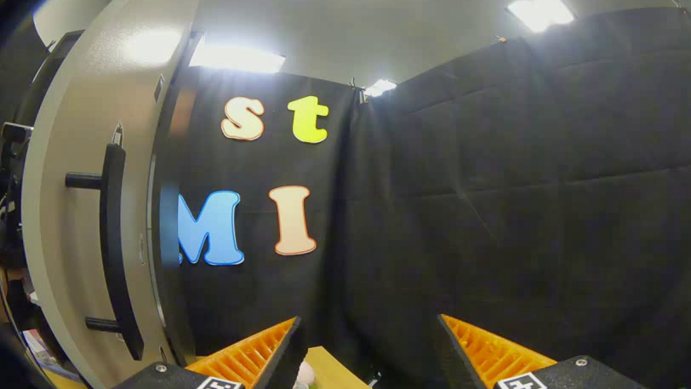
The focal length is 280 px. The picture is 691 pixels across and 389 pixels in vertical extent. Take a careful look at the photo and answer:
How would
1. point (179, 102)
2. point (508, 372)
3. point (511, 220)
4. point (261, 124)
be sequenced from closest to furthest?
1. point (508, 372)
2. point (179, 102)
3. point (511, 220)
4. point (261, 124)

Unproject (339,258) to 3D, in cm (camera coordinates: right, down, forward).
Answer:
(-2.9, 30.0, 110.1)

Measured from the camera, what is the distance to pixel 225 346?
2.556ft

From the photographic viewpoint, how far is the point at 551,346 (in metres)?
0.477

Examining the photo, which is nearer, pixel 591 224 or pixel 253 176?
pixel 591 224

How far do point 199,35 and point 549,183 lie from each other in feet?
2.957

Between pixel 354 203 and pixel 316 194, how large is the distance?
0.166m

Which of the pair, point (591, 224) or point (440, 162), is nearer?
point (591, 224)

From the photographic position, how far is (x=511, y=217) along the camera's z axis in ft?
2.153

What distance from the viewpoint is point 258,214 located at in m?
0.974

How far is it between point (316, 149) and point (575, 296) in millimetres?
1151

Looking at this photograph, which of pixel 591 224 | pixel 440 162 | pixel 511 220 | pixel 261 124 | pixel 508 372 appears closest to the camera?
pixel 508 372

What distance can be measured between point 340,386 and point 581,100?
1.150 meters

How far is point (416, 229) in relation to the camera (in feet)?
3.044

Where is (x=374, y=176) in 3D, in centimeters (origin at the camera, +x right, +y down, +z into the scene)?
(11.7, -8.4, 111.6)

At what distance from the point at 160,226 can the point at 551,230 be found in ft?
2.761

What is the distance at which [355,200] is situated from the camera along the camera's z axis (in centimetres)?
113.9

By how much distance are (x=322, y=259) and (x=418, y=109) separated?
781 mm

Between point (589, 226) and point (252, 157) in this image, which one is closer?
point (589, 226)

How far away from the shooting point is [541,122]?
0.599 metres

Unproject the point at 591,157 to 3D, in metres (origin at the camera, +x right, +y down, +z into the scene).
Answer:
(0.625, -0.115, 0.477)

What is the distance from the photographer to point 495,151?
2.338 ft

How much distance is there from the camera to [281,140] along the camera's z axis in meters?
1.126
